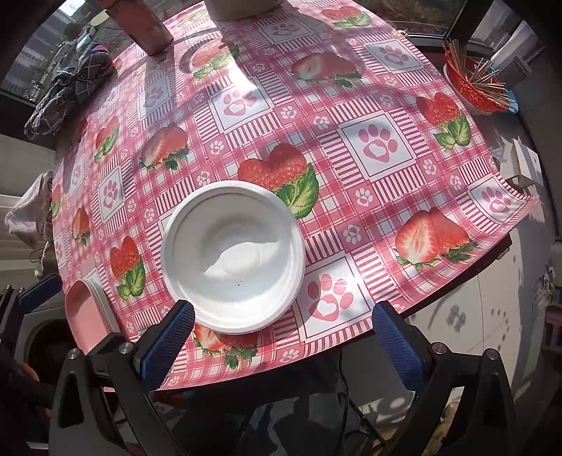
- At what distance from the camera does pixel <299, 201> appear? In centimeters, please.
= 22.6
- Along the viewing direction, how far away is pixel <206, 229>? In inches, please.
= 9.1
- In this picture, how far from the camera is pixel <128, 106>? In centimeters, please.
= 28.1
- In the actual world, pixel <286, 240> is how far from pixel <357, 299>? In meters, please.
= 0.098
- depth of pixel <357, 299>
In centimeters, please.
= 21.0
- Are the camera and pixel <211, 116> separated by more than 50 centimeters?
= Nope
